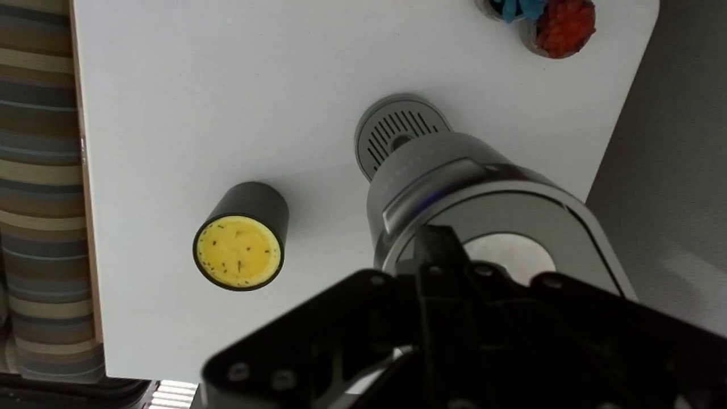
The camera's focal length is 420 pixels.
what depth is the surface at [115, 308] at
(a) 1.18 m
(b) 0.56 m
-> b
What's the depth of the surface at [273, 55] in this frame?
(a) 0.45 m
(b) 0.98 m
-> a
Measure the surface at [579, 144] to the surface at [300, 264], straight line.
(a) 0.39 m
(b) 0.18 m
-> a
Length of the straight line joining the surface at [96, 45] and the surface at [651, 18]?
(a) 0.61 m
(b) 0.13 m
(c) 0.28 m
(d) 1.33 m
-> a
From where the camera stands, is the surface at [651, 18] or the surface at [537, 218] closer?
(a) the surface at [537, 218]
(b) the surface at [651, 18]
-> a
